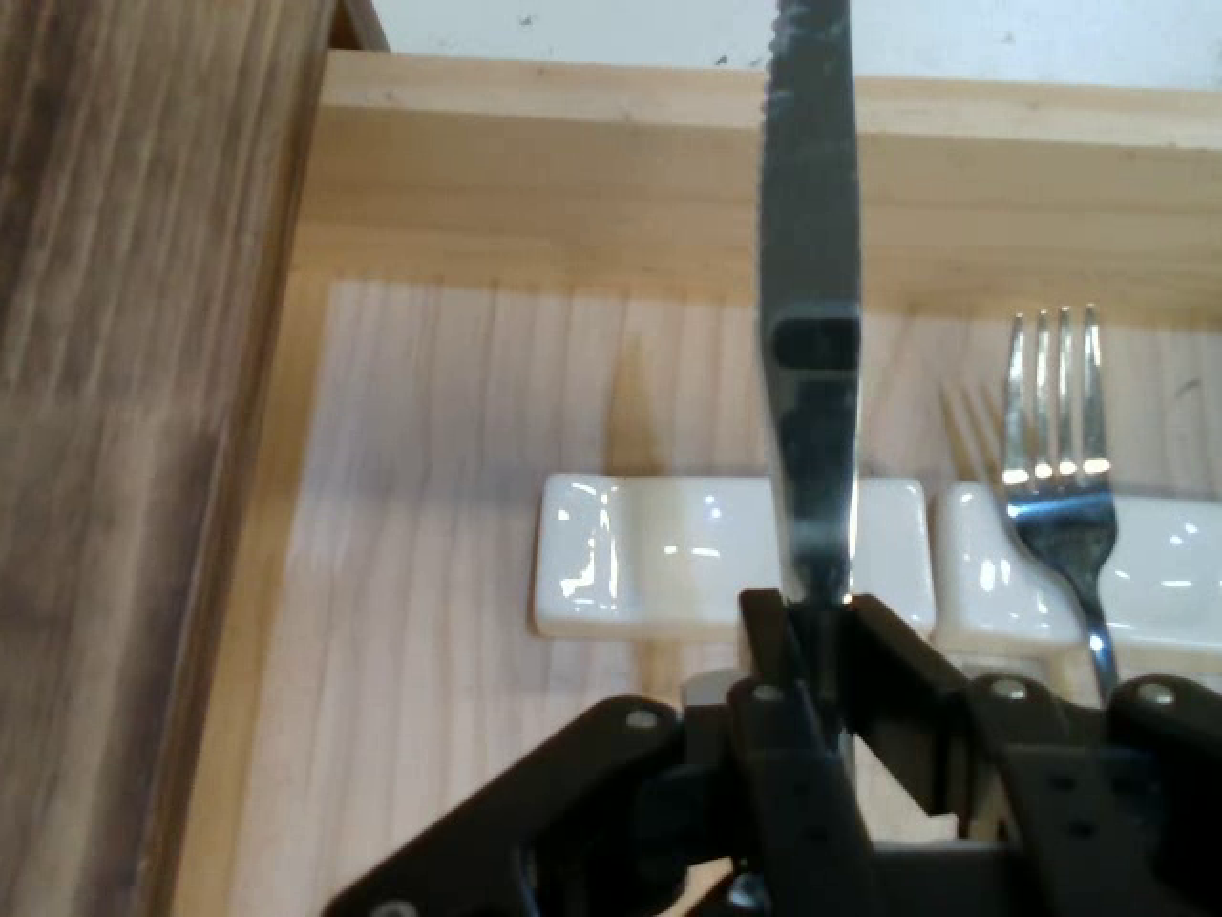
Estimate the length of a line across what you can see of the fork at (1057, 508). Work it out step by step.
Real size ≈ 2.6 cm
Opposite edges: (1007, 513), (1112, 503)
Size in pixels = √((1112 − 1007)² + (513 − 503)²) = 105 px
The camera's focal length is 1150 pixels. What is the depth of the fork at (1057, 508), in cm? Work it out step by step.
Depth = focal length × real size / size in pixels = 1150 × 2.6 / 105 = 28.5 cm
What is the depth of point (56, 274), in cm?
23.9
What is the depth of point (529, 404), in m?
0.34
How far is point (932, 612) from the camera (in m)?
0.30
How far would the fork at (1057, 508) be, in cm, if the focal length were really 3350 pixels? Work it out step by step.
Depth = focal length × real size / size in pixels = 3350 × 2.6 / 105 = 83.0 cm
